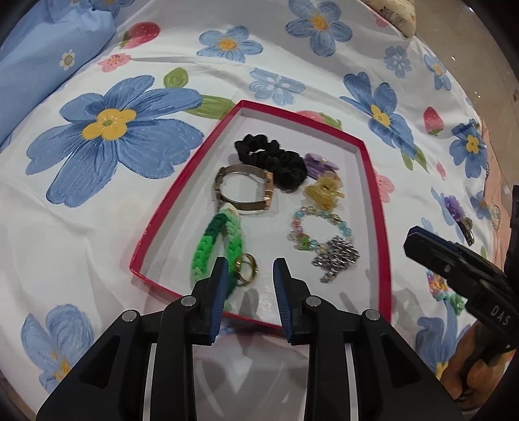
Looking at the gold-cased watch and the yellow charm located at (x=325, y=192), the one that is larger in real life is the gold-cased watch.
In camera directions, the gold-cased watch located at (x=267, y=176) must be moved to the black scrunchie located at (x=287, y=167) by 0.027 m right, 0.018 m up and 0.035 m forward.
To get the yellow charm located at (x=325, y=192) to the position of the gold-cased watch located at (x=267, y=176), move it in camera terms 0.061 m left, 0.015 m up and 0.002 m back.
